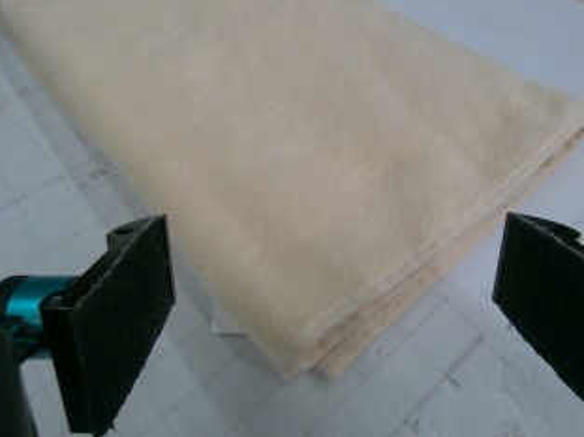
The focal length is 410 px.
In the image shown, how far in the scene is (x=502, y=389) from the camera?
0.150 metres

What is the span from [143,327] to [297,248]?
0.257ft

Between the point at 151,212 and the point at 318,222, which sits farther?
the point at 151,212

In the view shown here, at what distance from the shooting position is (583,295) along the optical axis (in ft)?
0.245

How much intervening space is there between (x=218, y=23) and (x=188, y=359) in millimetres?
197

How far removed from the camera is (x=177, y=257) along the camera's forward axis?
18.4 centimetres

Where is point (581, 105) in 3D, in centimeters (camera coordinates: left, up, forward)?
(-14.0, 5.5, 19.7)

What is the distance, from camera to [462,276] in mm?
178

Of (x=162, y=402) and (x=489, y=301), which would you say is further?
(x=489, y=301)

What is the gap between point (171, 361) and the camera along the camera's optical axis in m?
0.158

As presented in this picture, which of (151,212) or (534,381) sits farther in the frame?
(151,212)

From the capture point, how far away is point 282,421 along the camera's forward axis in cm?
14.5

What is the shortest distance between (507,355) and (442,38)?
176 millimetres

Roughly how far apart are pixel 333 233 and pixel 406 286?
0.115 feet

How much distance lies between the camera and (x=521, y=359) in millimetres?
156

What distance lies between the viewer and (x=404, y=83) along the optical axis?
0.694 ft

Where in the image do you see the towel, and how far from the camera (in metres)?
(288, 156), 0.186 metres

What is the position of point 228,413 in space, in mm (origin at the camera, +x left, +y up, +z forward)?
(23, -71, 147)
